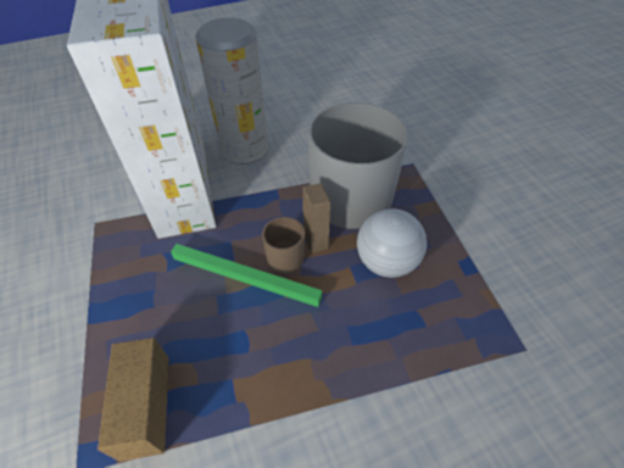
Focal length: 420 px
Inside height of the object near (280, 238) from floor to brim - 1.2 inches
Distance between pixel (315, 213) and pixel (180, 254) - 4.9 inches
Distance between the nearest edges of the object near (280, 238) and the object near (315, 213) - 0.2 inches
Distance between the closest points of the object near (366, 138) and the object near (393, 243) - 0.5 inches
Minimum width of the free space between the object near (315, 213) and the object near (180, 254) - 1.5 inches
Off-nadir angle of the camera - 38 degrees
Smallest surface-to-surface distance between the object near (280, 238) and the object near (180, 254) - 0.4 inches
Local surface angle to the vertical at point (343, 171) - 0 degrees
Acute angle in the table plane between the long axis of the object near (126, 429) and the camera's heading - 10 degrees
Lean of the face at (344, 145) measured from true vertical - 1 degree
